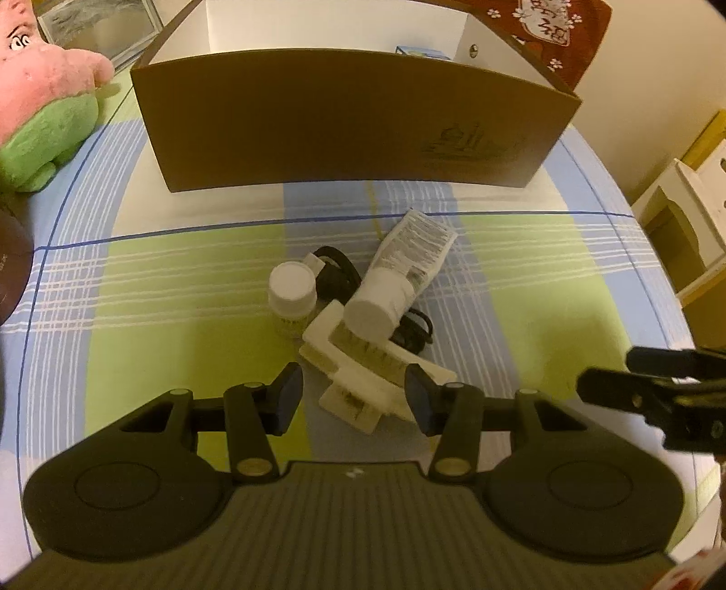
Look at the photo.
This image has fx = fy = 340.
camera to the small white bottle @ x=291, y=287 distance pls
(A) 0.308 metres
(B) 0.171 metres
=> B
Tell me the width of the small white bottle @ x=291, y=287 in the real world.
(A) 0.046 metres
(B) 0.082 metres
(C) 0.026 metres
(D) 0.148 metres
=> C
